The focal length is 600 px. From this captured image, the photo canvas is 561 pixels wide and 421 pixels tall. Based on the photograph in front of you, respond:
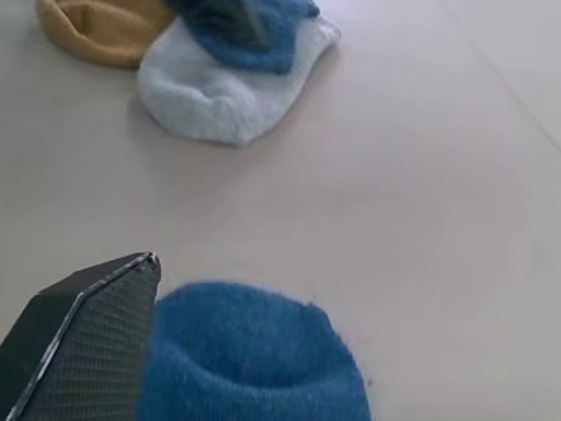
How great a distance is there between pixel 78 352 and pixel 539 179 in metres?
0.307

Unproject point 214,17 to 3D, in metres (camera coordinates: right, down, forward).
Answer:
(-0.034, -0.101, 0.311)

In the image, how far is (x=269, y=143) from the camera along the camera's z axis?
285 millimetres

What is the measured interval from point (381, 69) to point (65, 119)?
0.192 meters

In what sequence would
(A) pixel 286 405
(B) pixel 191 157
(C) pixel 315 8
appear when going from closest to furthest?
1. (A) pixel 286 405
2. (B) pixel 191 157
3. (C) pixel 315 8

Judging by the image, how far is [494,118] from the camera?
14.24 inches

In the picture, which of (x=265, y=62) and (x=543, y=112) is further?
(x=543, y=112)

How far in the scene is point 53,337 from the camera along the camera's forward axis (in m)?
0.068

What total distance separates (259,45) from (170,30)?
0.151 ft

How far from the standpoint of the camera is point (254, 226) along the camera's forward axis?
9.65 inches

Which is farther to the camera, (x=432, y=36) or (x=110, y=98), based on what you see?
(x=432, y=36)

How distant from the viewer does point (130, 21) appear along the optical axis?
30.7 centimetres

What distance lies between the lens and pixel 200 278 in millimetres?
222

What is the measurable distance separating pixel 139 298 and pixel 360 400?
0.106 meters

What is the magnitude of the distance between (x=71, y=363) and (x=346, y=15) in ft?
1.234

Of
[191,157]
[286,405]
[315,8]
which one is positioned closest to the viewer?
[286,405]

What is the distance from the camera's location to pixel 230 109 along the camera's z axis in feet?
0.907

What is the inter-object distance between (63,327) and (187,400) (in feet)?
0.349

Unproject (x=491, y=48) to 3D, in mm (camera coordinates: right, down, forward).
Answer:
(157, -121, 433)

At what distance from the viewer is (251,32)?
311 millimetres

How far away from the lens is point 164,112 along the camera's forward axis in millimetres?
273

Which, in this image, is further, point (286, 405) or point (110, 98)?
point (110, 98)

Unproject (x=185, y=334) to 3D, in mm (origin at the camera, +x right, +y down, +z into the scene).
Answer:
(-29, 39, 186)
